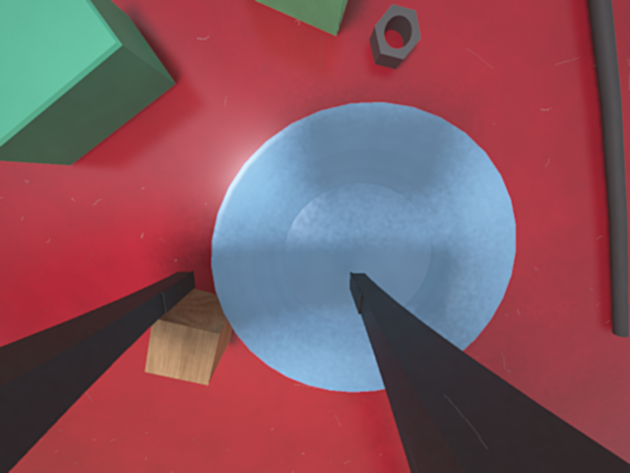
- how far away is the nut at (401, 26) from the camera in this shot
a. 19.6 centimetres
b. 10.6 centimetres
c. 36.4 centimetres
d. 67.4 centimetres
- b
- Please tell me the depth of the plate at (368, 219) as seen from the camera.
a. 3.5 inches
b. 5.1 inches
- b
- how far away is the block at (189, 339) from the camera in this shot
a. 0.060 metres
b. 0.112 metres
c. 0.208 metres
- b
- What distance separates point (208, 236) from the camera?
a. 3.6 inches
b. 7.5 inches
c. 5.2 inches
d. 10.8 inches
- c
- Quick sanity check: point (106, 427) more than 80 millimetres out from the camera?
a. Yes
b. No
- a
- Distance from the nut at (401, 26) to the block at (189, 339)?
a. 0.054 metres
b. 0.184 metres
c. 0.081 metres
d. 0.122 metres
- b
